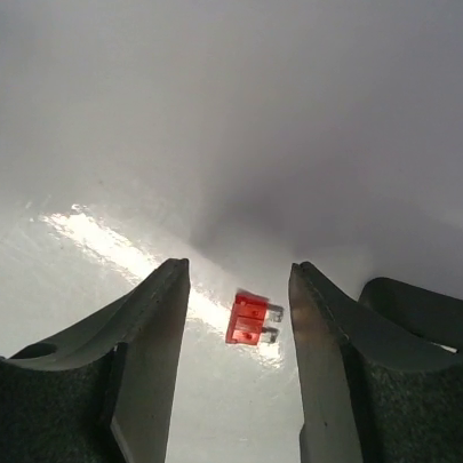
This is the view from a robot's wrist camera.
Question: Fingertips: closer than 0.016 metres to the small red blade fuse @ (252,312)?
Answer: No

